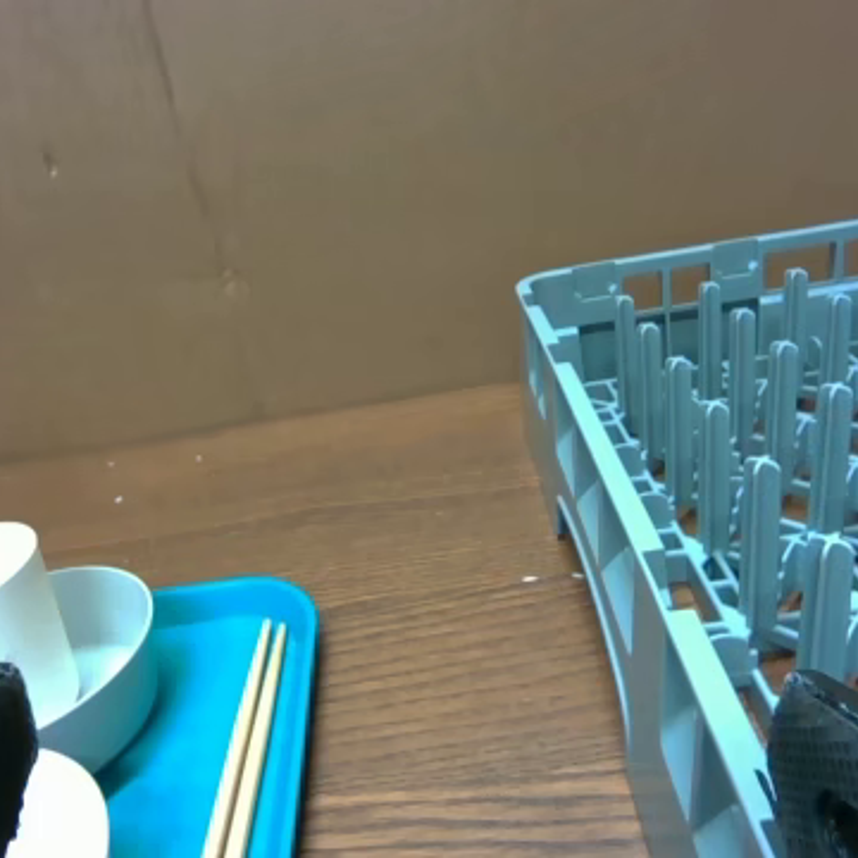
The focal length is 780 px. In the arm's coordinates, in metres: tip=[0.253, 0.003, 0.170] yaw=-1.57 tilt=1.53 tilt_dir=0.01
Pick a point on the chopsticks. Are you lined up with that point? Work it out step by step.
Chopsticks: pixel (249, 730)
Spot straight below the gripper: below the image
Error right in the image ~ -0.100 m
Error up in the image ~ 0.170 m
Image right, in the arm's axes = (cos(yaw), sin(yaw)) = (cos(-1.57), sin(-1.57)) = (0.001, -1.000)
Image up, in the arm's axes = (-sin(yaw), cos(yaw)) = (1.000, 0.001)
Move = error right * image right + error up * image up = -0.100 * (0.001, -1.000) + 0.170 * (1.000, 0.001) = (0.170, 0.100) m
New position = tip + move = (0.253, 0.003) + (0.170, 0.100) = (0.423, 0.103) m
Distance to move = sqrt(0.170**2 + 0.100**2) = 0.197 m
Lined up (within 0.02 m)? 0.197 >= 0.02, so no
